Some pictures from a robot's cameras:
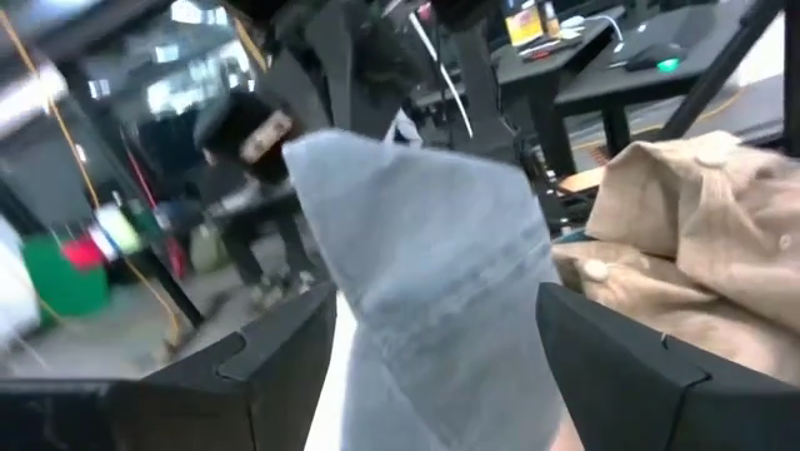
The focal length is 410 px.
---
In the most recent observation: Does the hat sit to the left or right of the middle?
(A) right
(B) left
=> (A) right
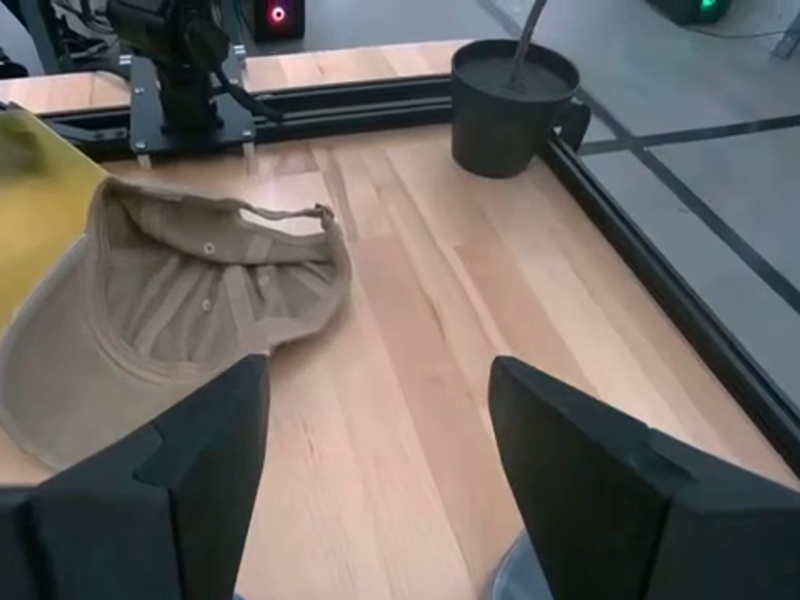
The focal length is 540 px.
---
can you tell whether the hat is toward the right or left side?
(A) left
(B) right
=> (A) left
